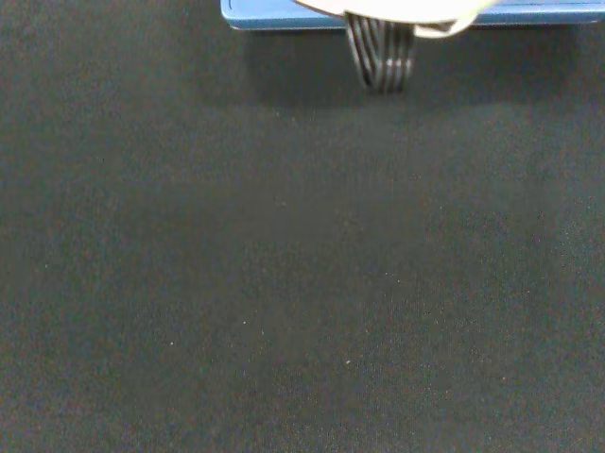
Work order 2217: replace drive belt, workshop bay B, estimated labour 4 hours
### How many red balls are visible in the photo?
There are no red balls in the photo.

### Depth estimate for the tabletop at x=302, y=283, please. (Unit: centimetres)
23.6cm

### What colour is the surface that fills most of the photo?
Black or very dark grey

### Next, the distance between the tabletop at x=302, y=283 and the surface at x=544, y=224. (Unit: centimetres)
10.2cm

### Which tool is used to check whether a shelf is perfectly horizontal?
A spirit level

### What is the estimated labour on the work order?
4 hours

### Tell me the distance between the camera and the surface at x=541, y=424. (Unit: centimetres)
21.7cm

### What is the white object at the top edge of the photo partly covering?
A blue tray-like object

